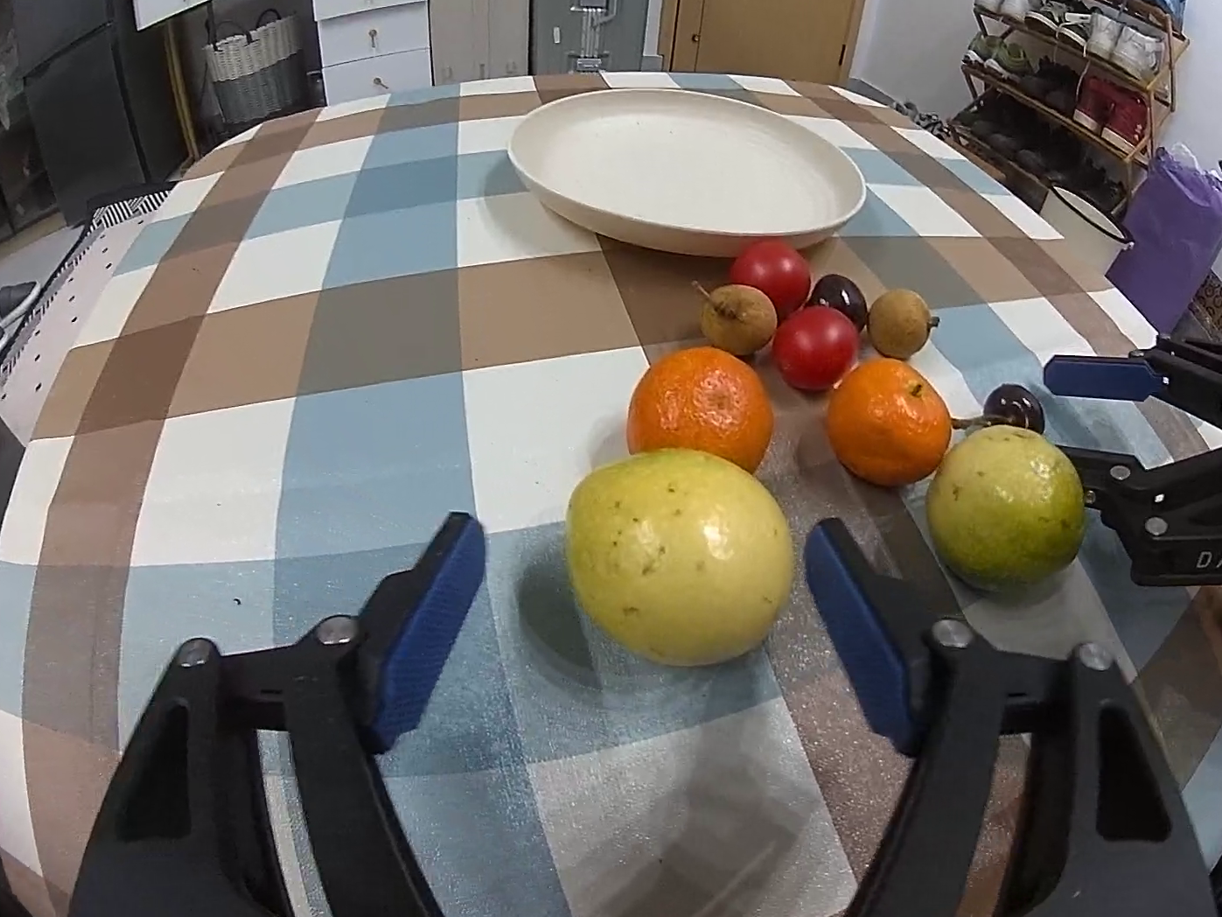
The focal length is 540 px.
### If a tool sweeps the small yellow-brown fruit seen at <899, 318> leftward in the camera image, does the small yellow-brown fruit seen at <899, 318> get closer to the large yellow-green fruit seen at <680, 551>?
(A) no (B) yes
(B)

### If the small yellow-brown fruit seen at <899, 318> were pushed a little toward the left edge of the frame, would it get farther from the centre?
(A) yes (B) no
(B)

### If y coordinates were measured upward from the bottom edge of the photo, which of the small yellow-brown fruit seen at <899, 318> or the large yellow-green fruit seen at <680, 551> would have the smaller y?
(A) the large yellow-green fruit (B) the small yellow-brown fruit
(A)

